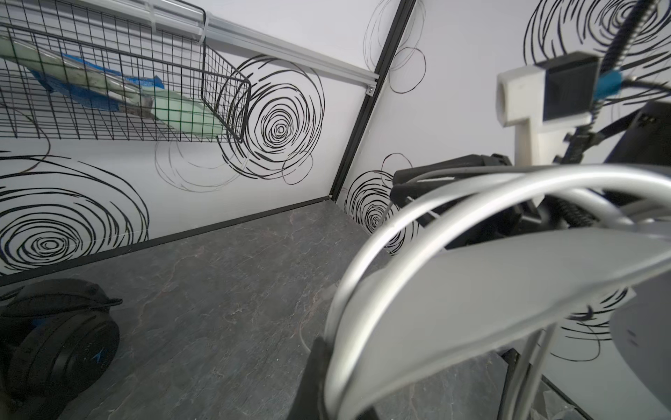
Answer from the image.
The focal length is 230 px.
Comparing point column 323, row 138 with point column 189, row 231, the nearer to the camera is point column 189, row 231.
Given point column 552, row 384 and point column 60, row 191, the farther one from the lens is point column 552, row 384.
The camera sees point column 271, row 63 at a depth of 51.5 centimeters.
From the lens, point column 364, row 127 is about 82.3 centimeters away.
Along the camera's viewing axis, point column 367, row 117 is 80.2 centimeters out.
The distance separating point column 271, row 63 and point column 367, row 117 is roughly 38.3 centimeters.
